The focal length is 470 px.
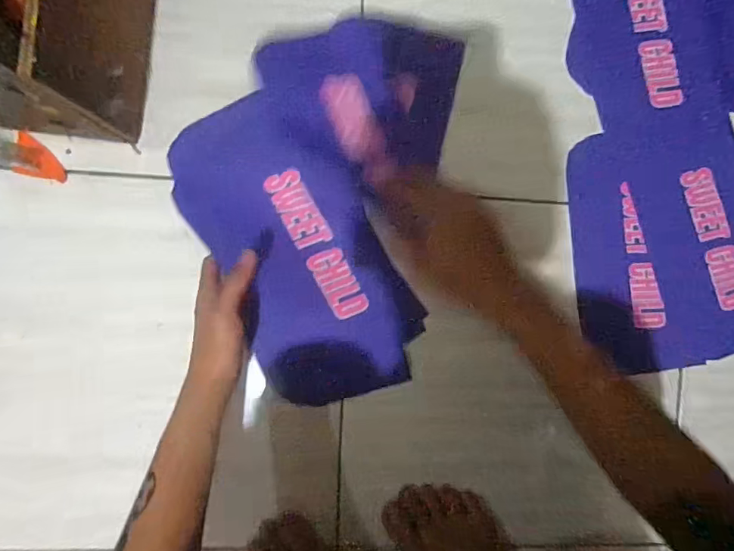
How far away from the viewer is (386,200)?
502 mm

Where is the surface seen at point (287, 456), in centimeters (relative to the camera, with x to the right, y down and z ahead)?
(-8.8, 20.1, 51.6)

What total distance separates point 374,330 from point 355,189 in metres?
0.155

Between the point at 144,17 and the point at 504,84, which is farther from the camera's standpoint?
the point at 504,84

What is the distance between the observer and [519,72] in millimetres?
516

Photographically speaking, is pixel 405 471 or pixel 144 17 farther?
pixel 405 471

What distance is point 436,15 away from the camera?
506mm

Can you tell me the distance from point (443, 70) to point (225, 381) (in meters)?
0.388

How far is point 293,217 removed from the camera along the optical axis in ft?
1.646

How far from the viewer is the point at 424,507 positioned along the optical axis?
1.717ft

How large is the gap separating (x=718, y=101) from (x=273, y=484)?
676 mm

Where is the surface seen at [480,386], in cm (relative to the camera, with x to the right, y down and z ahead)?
(13.1, 12.8, 53.9)

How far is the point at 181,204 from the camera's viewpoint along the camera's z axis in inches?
18.82

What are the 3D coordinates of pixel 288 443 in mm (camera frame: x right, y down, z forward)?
(-87, 186, 516)

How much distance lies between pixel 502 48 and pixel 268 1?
26.1 cm

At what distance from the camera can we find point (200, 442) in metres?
0.393

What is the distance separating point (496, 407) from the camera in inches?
20.83

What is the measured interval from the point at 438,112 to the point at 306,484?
1.422 ft

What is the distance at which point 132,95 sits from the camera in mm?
464

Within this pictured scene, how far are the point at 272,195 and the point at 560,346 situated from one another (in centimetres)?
35.5
